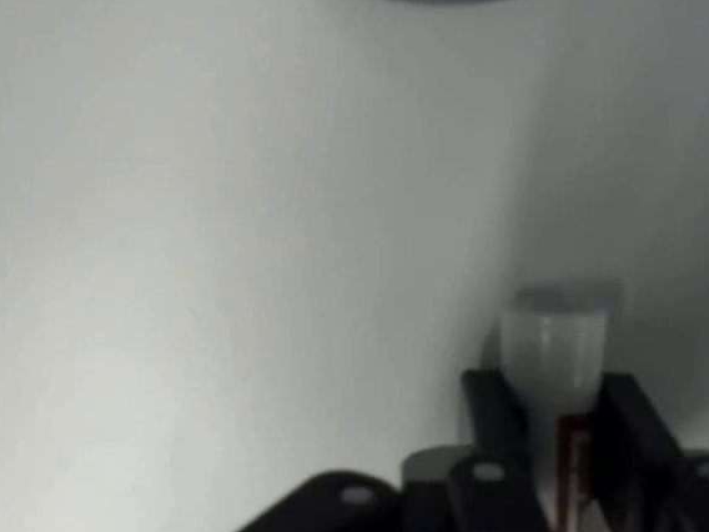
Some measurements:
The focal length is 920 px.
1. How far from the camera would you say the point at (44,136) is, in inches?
7.0 in
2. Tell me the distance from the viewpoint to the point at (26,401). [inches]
7.3 in
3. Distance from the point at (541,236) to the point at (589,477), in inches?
1.8 in
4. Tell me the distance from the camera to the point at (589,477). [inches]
6.4 in
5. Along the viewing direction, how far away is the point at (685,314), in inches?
6.7 in
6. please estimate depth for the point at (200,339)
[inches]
7.1 in
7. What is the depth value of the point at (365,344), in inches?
7.0 in
